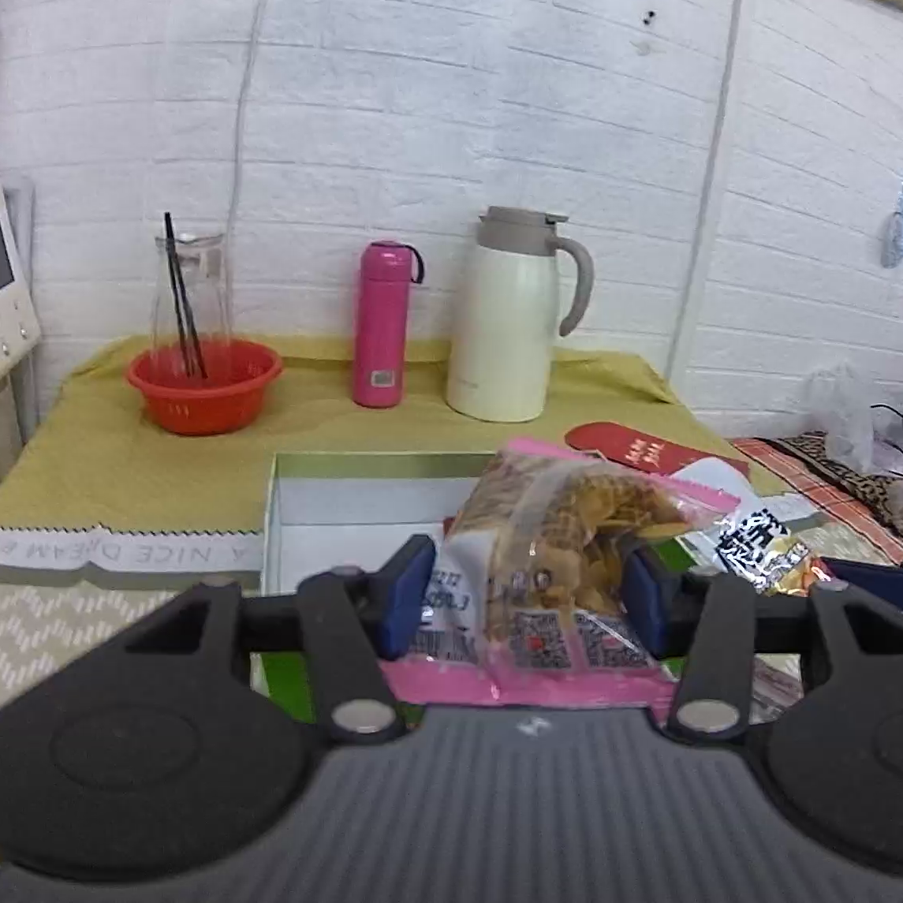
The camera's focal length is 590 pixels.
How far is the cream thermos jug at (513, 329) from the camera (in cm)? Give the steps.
Physical size: about 26.2 cm
Opposite edges: (487, 420), (548, 213)
Size in pixels = sqrt((548 - 487)^2 + (420 - 213)^2) = 216 px
Depth = focal length * physical size / size in pixels = 590 * 26.2 / 216 = 71.6 cm
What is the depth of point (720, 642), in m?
0.08
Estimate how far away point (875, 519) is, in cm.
79.0
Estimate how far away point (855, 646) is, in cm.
7.1
